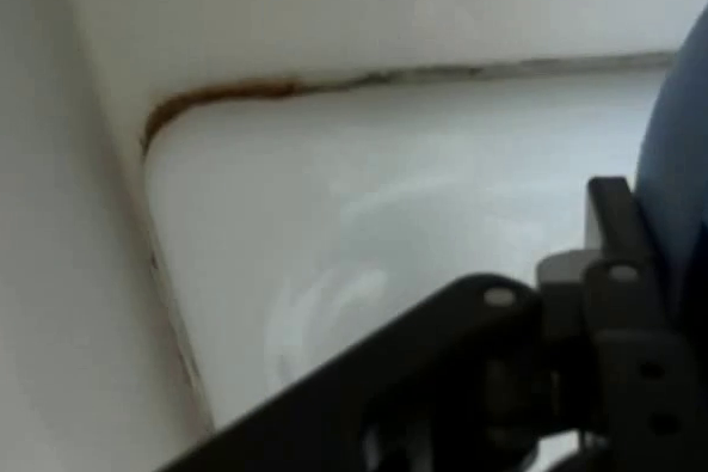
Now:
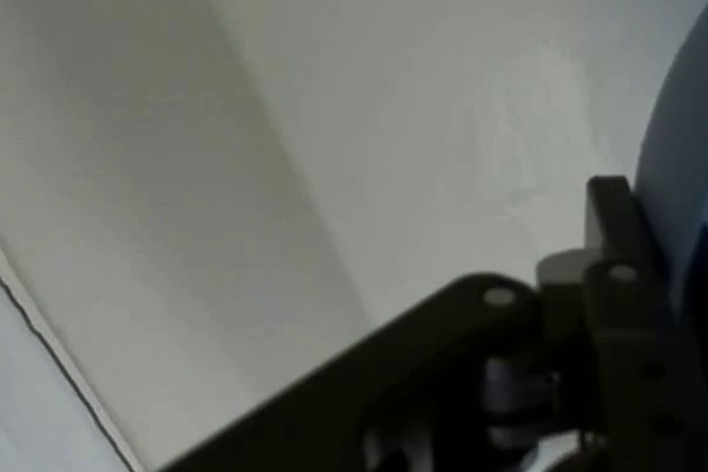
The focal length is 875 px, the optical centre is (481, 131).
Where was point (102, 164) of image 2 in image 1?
out of view
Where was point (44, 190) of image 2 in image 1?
out of view
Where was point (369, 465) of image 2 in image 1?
on the gripper
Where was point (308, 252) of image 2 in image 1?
out of view
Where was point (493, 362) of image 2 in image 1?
on the gripper
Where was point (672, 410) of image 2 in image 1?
on the gripper
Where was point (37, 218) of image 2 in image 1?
out of view
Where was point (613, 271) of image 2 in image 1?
on the gripper
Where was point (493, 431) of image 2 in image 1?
on the gripper
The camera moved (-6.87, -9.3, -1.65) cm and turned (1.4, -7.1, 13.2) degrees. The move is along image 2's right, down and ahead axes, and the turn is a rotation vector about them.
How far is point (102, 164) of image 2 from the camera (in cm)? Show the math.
In image 1: out of view, so can't triangulate
Depth ≈ 27.2 cm
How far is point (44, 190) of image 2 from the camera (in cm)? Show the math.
In image 1: out of view, so can't triangulate
Depth ≈ 27.8 cm
